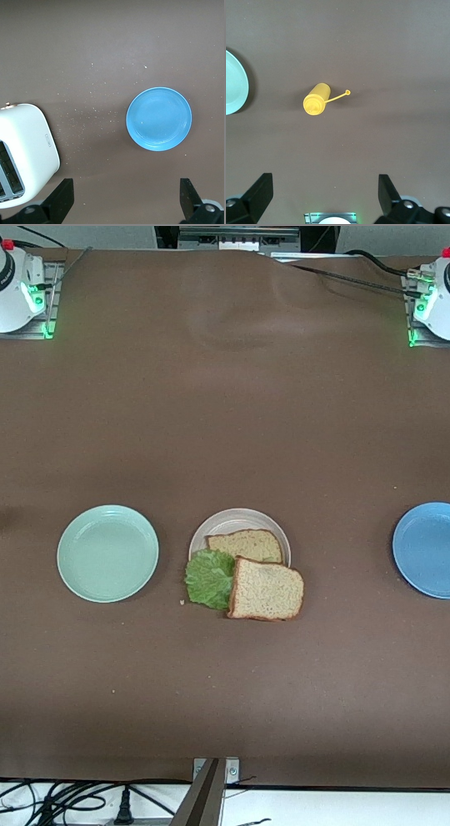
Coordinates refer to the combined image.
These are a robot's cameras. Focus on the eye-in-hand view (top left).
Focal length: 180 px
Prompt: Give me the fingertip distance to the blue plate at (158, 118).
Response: Around 406mm

